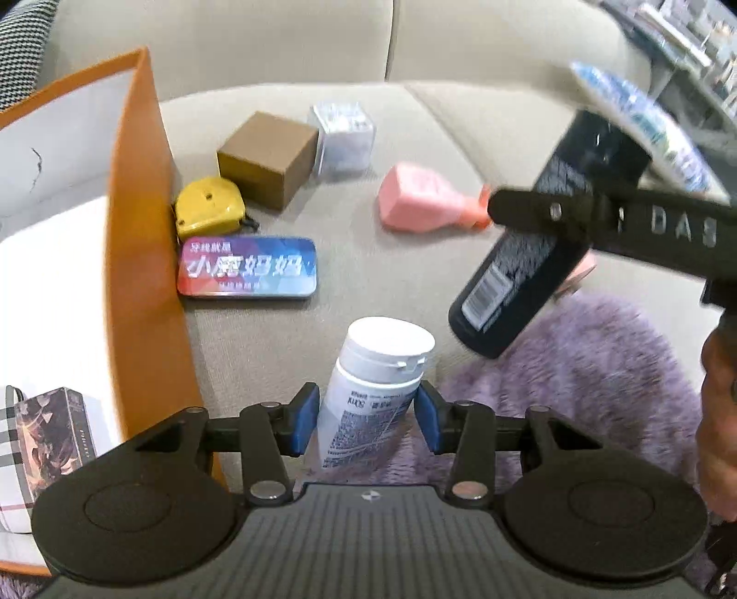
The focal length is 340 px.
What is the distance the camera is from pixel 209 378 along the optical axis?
0.214 m

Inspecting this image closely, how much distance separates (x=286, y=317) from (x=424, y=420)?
15.4 cm

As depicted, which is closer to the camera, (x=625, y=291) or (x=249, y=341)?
(x=249, y=341)

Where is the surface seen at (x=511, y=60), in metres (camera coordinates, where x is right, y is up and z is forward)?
(0.278, 0.490, 0.510)

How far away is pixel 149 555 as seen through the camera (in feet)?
0.117

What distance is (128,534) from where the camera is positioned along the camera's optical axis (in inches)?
1.51

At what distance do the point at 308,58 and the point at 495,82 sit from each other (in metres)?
0.372

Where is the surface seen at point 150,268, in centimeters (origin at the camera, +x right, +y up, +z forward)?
(-12.1, 2.2, 16.1)

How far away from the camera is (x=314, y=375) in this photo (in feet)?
0.751

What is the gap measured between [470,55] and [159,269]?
61.6 cm

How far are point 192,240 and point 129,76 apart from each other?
0.502ft

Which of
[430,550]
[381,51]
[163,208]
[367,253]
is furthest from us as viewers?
[381,51]

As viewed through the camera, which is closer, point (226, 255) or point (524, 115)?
point (226, 255)

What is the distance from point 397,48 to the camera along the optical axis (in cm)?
44.2

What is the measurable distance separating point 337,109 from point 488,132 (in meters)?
0.246

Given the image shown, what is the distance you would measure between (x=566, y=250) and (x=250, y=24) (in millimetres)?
479

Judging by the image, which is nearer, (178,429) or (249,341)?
(178,429)

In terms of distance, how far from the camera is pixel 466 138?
39.6cm

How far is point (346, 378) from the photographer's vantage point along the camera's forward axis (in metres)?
0.126

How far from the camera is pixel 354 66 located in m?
0.441

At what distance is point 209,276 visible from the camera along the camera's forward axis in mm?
231

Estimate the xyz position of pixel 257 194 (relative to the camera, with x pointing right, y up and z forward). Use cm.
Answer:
(-9.6, 9.7, 27.3)

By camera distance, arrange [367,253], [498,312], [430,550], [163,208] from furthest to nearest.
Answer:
[367,253] > [163,208] > [498,312] > [430,550]
